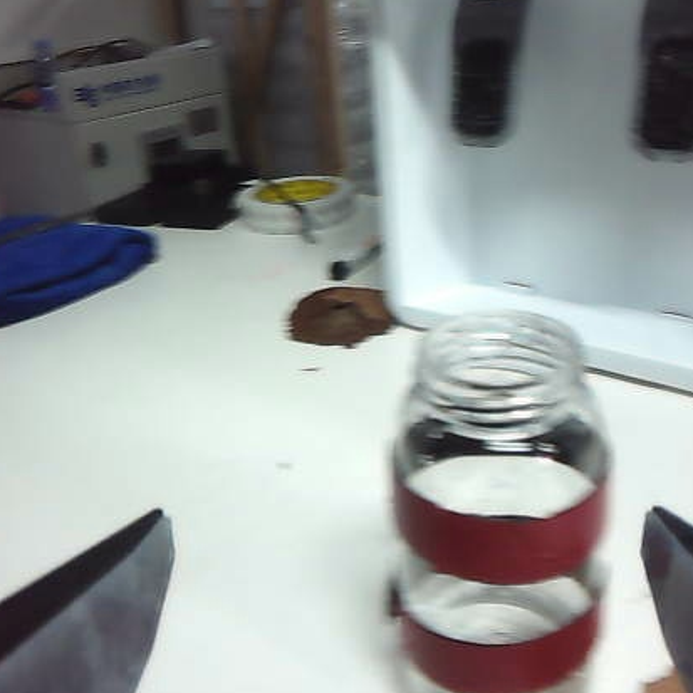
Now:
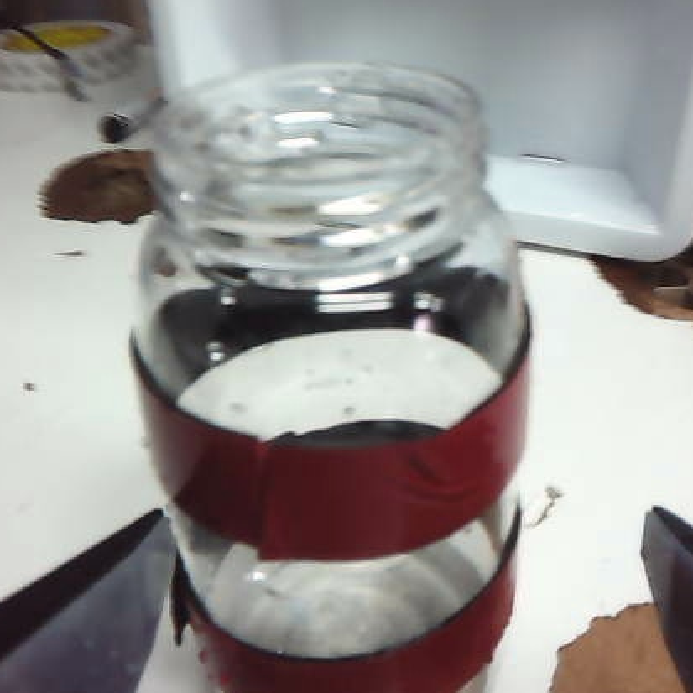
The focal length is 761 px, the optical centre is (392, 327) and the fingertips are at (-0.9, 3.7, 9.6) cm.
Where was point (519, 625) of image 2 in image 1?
[608, 658]
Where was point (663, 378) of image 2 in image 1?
out of view
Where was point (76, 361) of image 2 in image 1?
[316, 451]
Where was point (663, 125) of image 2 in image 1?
out of view
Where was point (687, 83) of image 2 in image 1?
out of view
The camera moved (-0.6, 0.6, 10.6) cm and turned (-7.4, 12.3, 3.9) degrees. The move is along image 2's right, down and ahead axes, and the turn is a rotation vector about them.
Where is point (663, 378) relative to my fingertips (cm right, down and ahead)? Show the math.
Match in image 1: out of view, so can't triangulate
Depth by eye ~ 26.5 cm
Right of the camera = (x - centre x) * depth / focal length = (663 - 392) * 26.5 / 761 = 9.4 cm
Down from the camera = (y - centre y) * depth / focal length = (378 - 327) * 26.5 / 761 = 1.8 cm
From the fingertips = (right, down, depth) - fingertips = (9.4, 1.8, 26.5) - (-0.9, 3.7, 9.6) = (10.3, -1.9, 16.9) cm
Would closing now pinch that exact spot? no
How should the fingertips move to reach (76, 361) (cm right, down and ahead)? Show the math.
Match in image 1: (316, 451)
Lens distortion: small
Corrected for the turn = (316, 451) rotated by (7.4, -12.3, -3.9) degrees = (153, 365)
Parallax in x = 153 - 76 = 77 px
Pixels from centre = 153 - 392 = -239 px
Depth = (focal length * move right - pixels from centre * move ahead) / parallax = (761 * (-0.6) - (-239) * 10.6) / 77 = (-456.6 - (-2533.4)) / 77 = 2076.8 / 77 = 27.0 cm
Right of the camera = (x - centre x) * depth / focal length = (76 - 392) * 27.0 / 761 = -11.2 cm
Down from the camera = (y - centre y) * depth / focal length = (361 - 327) * 27.0 / 761 = 1.2 cm
From the fingertips = (right, down, depth) - fingertips = (-11.2, 1.2, 27.0) - (-0.9, 3.7, 9.6) = (-10.3, -2.5, 17.4) cm
Would closing now pinch that exact spot? no
